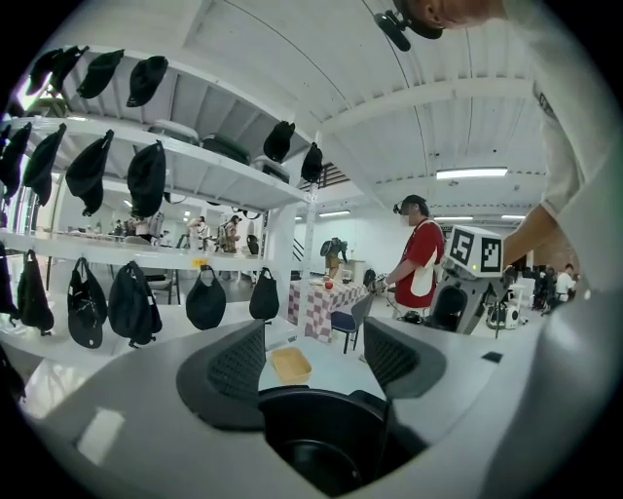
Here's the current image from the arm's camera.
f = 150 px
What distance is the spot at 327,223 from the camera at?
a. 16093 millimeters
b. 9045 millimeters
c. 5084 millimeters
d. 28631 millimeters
c.
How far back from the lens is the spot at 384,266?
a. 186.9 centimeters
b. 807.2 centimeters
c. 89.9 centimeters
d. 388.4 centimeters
d.
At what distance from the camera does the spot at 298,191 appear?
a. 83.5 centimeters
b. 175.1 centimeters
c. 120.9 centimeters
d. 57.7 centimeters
a.
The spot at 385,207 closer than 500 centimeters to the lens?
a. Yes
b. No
a.
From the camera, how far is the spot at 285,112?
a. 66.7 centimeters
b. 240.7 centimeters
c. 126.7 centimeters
c.
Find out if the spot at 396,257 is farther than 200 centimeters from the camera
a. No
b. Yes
b.
